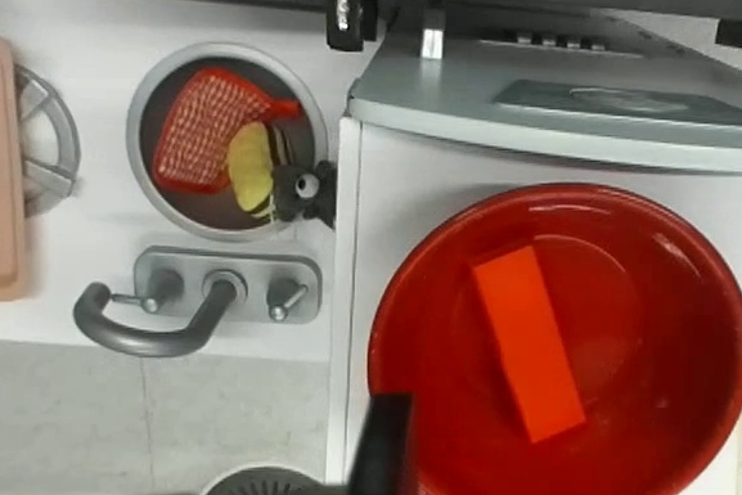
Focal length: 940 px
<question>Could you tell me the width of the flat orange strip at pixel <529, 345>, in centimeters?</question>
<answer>About 2.9 cm</answer>
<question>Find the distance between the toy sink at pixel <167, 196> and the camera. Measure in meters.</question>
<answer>About 0.785 m</answer>
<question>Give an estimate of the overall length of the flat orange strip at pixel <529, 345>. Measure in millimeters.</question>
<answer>About 88 mm</answer>
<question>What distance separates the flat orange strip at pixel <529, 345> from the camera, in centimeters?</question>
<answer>About 41.9 cm</answer>
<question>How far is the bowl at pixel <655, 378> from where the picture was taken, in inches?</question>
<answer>About 16.9 in</answer>
